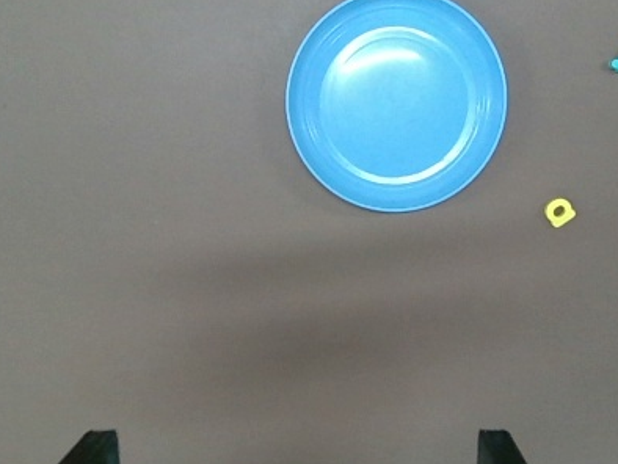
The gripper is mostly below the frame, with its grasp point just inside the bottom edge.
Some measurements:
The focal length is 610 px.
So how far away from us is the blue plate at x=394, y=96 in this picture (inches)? 22
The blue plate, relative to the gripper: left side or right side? right
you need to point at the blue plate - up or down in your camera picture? up
